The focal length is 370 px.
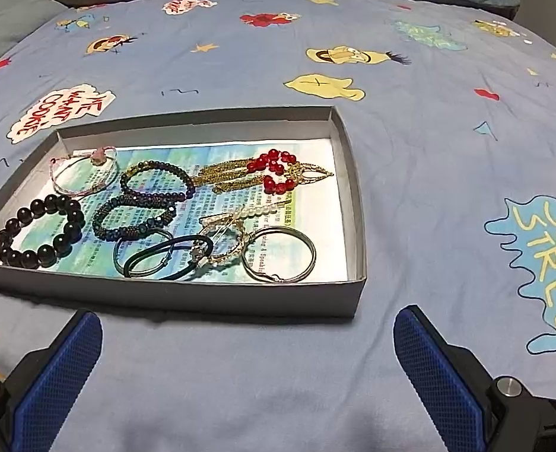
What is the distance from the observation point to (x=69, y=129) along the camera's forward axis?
33.3cm

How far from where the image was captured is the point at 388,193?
27.8 cm

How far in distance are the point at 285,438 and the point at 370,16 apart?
32.02 inches

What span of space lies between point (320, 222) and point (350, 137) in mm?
120

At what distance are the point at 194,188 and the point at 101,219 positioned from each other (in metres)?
0.081

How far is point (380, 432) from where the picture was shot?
152mm

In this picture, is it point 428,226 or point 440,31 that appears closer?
point 428,226

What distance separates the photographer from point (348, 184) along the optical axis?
0.842ft

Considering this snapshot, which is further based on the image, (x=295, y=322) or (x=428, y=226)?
(x=428, y=226)

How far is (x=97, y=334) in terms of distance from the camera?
0.105m

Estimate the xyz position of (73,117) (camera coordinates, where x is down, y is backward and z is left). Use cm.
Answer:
(-14.1, -40.6, 26.4)

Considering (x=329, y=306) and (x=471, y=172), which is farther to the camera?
(x=471, y=172)

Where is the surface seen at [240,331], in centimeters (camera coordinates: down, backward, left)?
(5.9, -19.7, 2.0)

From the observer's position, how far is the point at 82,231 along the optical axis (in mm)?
262

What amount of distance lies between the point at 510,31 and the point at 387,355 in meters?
0.953

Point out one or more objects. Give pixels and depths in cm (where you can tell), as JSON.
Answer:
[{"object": "black bead bracelet", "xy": [41, 232]}, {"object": "blue cartoon-print sheet", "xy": [456, 155], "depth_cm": 31.6}, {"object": "shallow grey tray", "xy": [160, 291], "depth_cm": 19.0}]

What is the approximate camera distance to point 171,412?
16.3cm

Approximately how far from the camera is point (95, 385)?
0.560 feet
